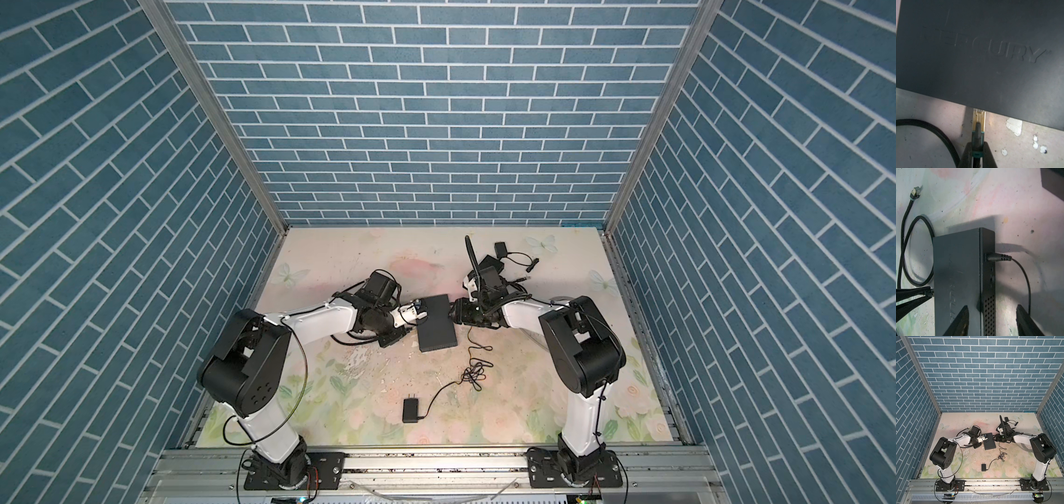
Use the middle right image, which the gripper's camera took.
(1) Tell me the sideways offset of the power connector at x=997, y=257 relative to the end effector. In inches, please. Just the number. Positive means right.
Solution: 0.3
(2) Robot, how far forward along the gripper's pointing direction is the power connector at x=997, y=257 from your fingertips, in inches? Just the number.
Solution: 0.9
